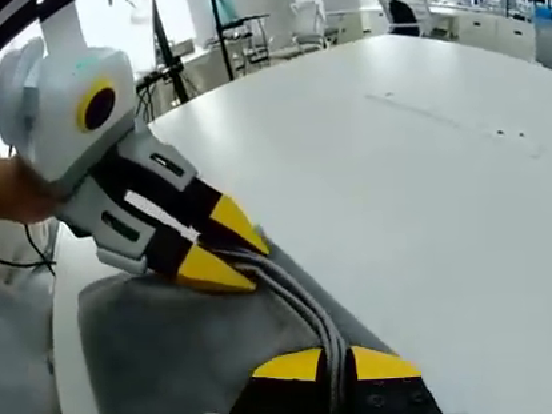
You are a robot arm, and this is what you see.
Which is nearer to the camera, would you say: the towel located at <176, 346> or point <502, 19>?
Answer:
towel located at <176, 346>
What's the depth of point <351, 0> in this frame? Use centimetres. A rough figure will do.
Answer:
358
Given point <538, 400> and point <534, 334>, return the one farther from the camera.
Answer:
point <534, 334>
